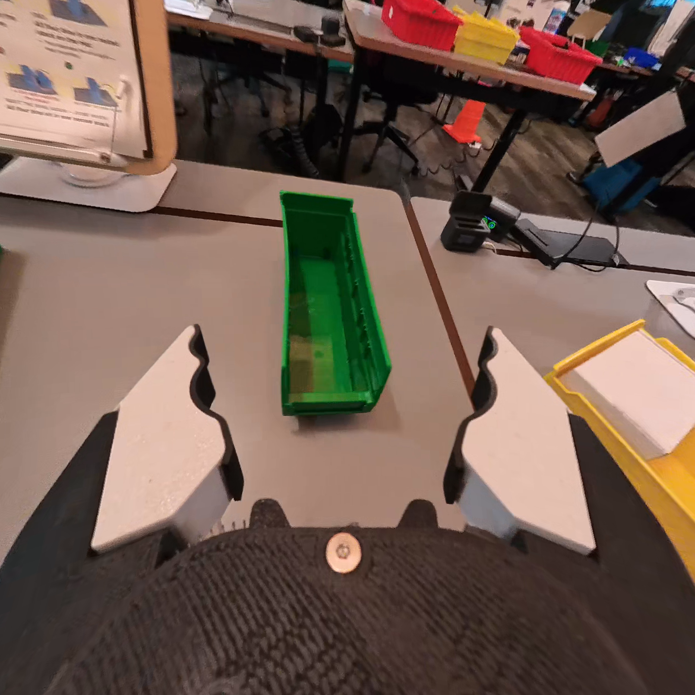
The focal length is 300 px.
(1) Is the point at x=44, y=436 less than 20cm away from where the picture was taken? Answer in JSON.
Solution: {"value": false}
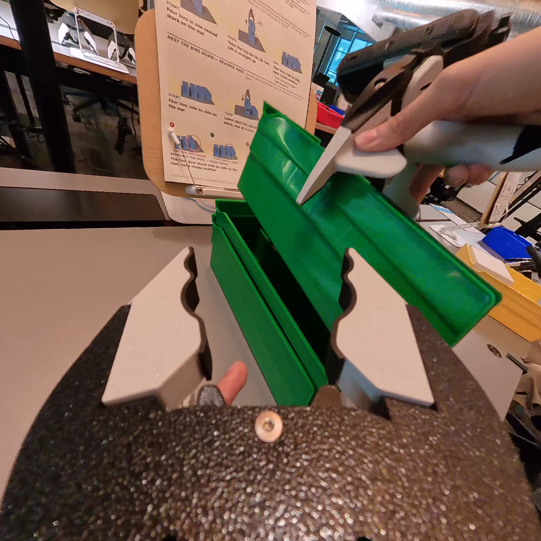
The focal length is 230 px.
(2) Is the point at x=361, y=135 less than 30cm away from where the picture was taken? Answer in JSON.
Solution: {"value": true}
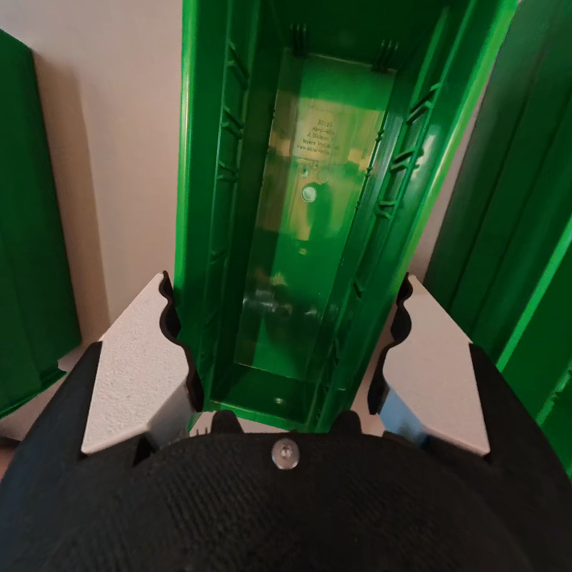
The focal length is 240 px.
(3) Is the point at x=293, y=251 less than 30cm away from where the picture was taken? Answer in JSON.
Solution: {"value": true}
